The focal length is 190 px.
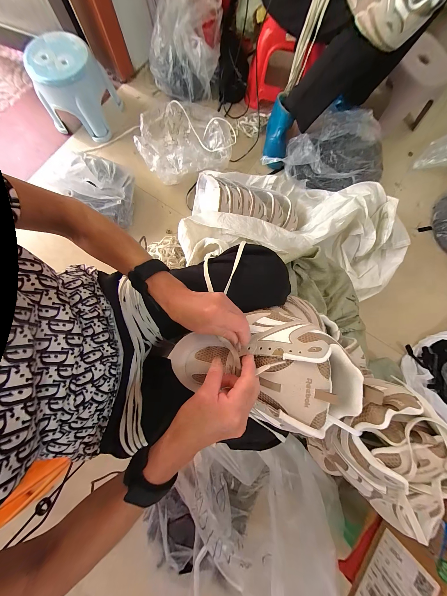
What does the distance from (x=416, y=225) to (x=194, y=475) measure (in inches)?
49.69

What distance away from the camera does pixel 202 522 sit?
45.6cm

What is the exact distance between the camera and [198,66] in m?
0.810

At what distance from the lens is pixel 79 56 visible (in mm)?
707

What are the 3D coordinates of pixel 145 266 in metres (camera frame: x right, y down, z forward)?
(-0.107, -0.043, 0.265)

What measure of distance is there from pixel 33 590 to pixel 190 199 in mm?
988

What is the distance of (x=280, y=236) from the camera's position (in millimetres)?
624

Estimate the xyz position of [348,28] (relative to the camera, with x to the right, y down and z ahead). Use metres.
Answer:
(0.350, -0.756, 0.542)

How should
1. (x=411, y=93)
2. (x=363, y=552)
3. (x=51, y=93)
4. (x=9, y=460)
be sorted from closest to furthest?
(x=9, y=460), (x=363, y=552), (x=51, y=93), (x=411, y=93)

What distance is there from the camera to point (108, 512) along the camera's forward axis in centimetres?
21.0

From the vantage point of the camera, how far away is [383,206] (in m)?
0.654

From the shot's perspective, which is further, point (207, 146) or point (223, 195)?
point (207, 146)

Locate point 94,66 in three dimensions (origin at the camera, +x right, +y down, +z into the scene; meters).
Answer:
(-0.501, -0.900, 0.751)

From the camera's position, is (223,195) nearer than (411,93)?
Yes

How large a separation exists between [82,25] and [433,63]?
1.419m

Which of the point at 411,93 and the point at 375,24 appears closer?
the point at 375,24

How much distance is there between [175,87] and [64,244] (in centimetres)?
85.7

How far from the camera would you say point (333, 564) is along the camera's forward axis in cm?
36.3

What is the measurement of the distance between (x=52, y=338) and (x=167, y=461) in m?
0.219

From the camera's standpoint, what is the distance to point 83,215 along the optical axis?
0.268 metres

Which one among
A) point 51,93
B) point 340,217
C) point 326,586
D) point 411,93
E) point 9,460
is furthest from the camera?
point 411,93

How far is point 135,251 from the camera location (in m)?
0.271

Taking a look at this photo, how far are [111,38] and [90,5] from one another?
0.087 meters
